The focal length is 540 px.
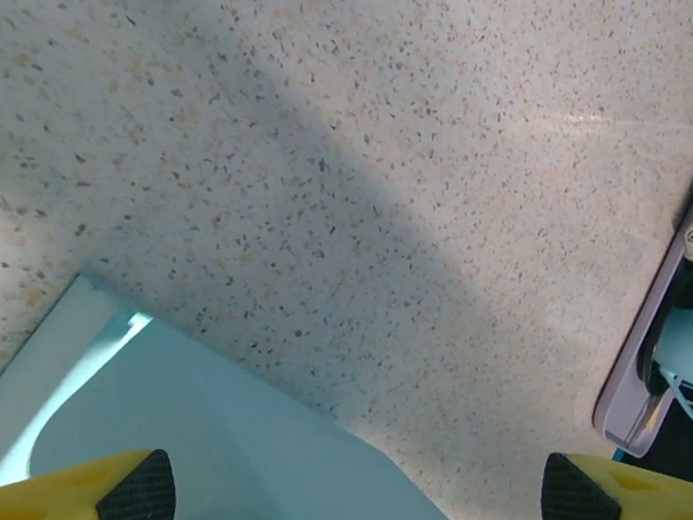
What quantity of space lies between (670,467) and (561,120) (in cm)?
52.2

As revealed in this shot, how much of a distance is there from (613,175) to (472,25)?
212mm

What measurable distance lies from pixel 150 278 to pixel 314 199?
0.245 ft

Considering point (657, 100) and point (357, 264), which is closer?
point (357, 264)

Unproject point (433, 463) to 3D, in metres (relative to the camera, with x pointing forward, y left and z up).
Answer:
(0.351, -0.058, -0.134)

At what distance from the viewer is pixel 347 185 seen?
0.781 ft

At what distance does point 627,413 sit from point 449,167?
44.3 cm

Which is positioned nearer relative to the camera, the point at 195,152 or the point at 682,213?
the point at 195,152

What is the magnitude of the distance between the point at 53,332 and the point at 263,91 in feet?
0.36

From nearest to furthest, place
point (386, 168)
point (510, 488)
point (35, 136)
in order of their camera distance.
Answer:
1. point (35, 136)
2. point (386, 168)
3. point (510, 488)

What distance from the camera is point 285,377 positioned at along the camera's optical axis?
9.57 inches

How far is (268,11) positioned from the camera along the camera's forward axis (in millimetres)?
193

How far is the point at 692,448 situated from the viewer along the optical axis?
63.5 cm

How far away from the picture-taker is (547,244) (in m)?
0.37

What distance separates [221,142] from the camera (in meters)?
0.19

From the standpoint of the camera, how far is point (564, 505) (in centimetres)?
8.3

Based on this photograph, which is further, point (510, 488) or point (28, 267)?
point (510, 488)

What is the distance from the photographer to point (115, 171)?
0.565ft

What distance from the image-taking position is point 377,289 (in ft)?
0.88

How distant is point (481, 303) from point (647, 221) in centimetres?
25.0

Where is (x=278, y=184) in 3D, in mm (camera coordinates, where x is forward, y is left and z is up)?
(214, 27, 30)

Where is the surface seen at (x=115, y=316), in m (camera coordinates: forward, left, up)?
(0.166, 0.071, -0.017)

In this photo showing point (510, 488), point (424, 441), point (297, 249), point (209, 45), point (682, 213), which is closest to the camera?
point (209, 45)
